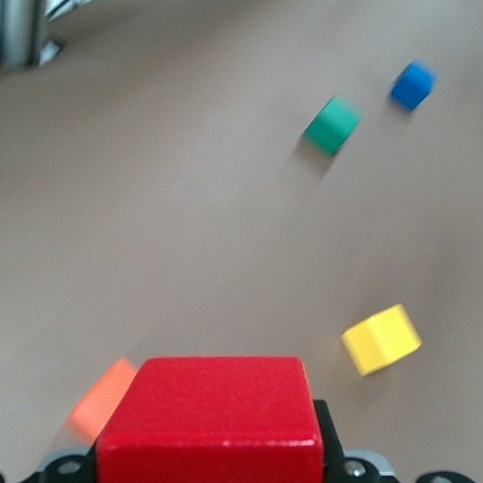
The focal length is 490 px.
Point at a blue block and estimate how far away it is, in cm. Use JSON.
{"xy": [414, 82], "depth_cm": 78.0}
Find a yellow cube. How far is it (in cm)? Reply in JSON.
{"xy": [383, 338], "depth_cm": 49.9}
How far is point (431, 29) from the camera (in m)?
1.02
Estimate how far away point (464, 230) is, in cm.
73.0
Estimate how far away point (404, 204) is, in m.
0.69
